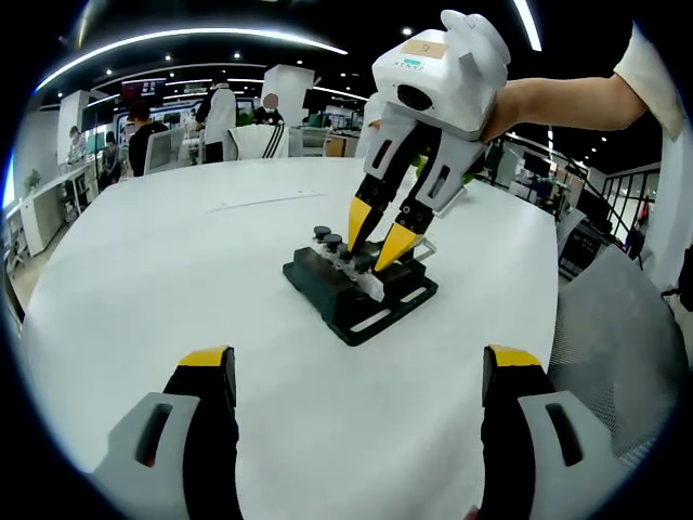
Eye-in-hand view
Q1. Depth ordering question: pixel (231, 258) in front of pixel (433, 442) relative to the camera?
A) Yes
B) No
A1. B

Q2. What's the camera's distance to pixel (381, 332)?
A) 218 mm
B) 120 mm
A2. A

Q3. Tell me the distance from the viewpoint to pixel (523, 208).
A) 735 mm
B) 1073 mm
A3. B

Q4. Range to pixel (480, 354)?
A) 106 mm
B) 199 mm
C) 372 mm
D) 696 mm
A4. B

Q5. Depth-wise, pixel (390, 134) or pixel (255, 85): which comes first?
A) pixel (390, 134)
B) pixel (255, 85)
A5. A

